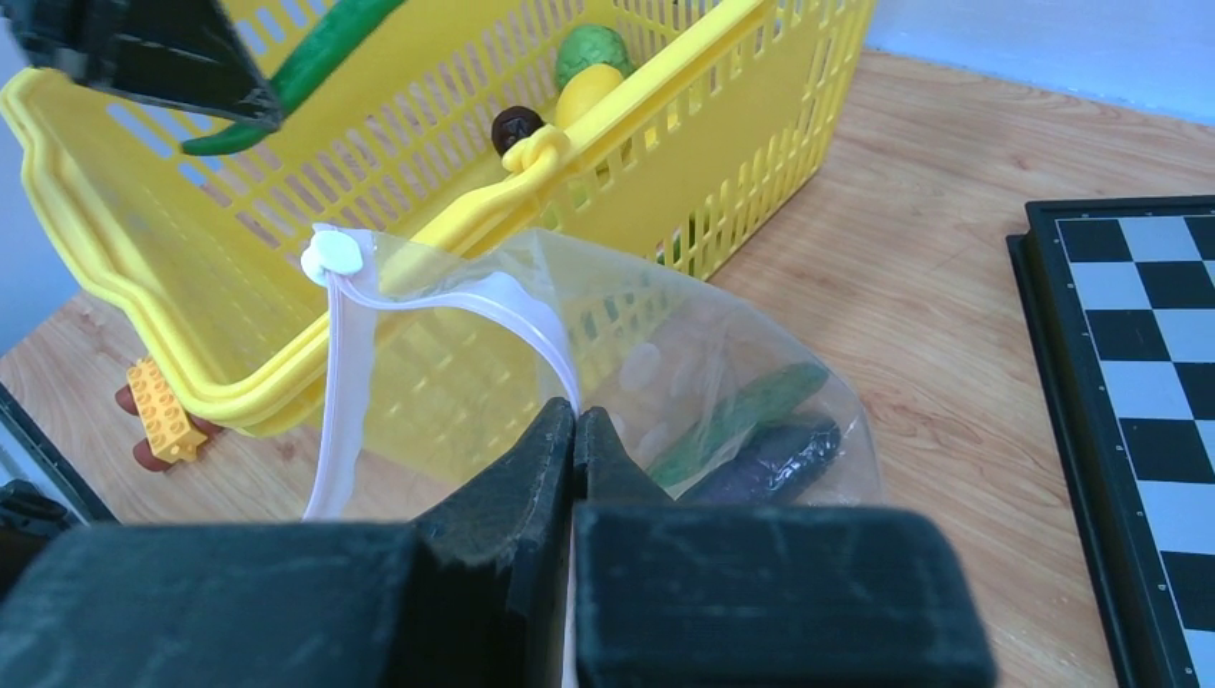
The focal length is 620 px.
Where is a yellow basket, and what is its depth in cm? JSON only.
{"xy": [99, 175], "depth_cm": 31.6}
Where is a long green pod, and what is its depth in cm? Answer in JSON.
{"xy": [247, 136], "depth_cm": 31.8}
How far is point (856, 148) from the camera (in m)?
0.517
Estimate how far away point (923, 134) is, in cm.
51.2
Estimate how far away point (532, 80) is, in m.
0.571
